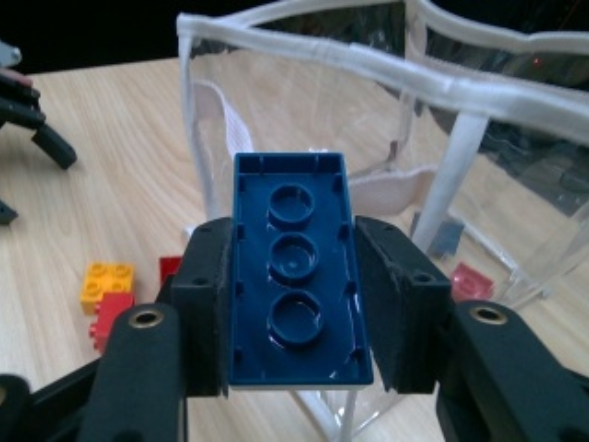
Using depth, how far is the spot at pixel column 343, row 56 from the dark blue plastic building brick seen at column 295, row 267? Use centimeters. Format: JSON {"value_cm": 13.0}
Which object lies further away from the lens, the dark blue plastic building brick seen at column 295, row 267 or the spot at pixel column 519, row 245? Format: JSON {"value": "spot at pixel column 519, row 245"}
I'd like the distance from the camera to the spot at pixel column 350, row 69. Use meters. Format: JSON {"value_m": 0.185}
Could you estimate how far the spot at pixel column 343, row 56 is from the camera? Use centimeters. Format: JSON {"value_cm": 18.6}
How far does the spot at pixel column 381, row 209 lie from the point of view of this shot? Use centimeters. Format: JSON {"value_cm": 18.4}
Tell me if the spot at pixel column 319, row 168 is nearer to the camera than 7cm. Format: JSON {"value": false}
